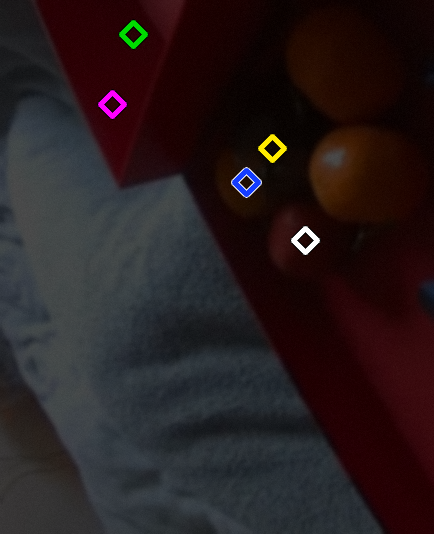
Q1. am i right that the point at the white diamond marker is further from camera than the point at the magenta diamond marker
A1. No

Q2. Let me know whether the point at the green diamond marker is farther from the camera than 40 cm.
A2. No

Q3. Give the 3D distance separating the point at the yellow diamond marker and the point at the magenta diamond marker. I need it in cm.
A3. 10.0 cm

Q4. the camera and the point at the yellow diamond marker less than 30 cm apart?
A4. Yes

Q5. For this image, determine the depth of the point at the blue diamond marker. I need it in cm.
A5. 21.1 cm

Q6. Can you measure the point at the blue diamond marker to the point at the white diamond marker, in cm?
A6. 3.3 cm

